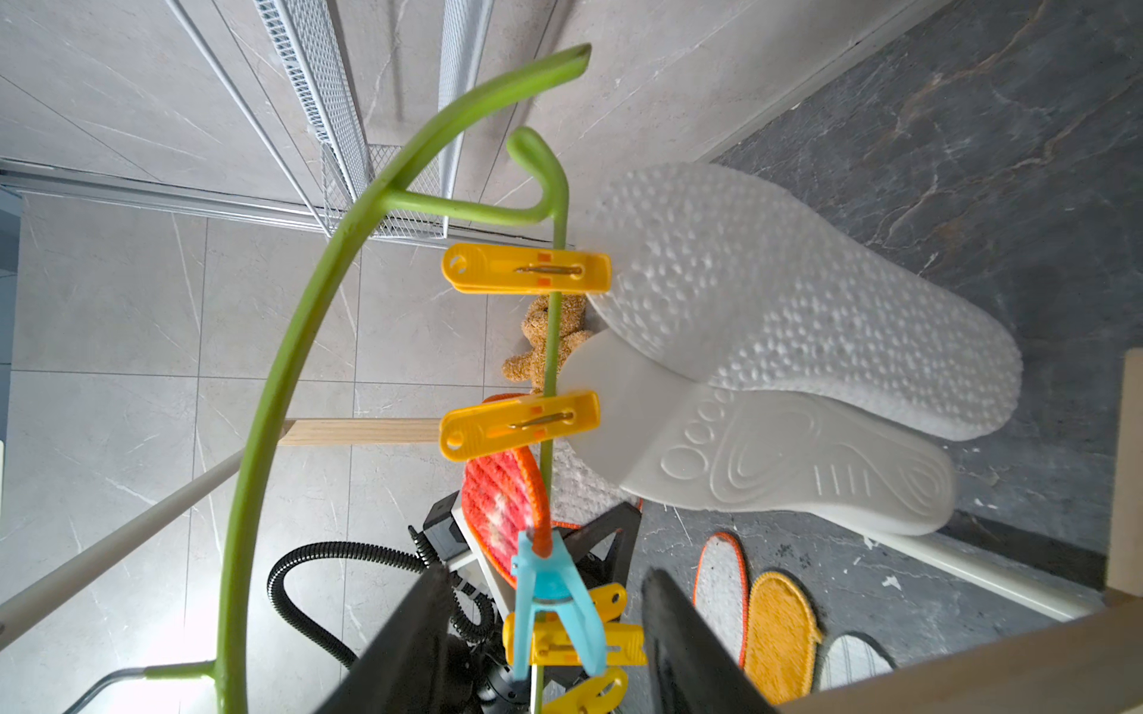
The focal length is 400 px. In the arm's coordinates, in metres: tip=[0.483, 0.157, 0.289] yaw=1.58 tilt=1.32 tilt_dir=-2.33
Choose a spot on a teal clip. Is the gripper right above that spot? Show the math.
Teal clip: at (565, 596)
Spot straight below the gripper: (1130, 542)
Offset right in the picture ≈ -0.036 m
Offset up in the picture ≈ -0.012 m
Picture right, in the arm's axes = (cos(yaw), sin(yaw)) = (cos(1.58), sin(1.58)) = (-0.009, 1.000)
Picture up, in the arm's axes = (-sin(yaw), cos(yaw)) = (-1.000, -0.009)
Move = offset right × picture right + offset up × picture up = -0.036 × (-0.009, 1.000) + (-0.012) × (-1.000, -0.009) = (0.012, -0.036) m
Goal = tip + move = (0.483, 0.157) + (0.012, -0.036) = (0.495, 0.121) m
Distance to move = √(0.012² + (-0.036)²) = 0.038 m
Lined up (within 0.02 m)? 0.038 ≥ 0.02, so no
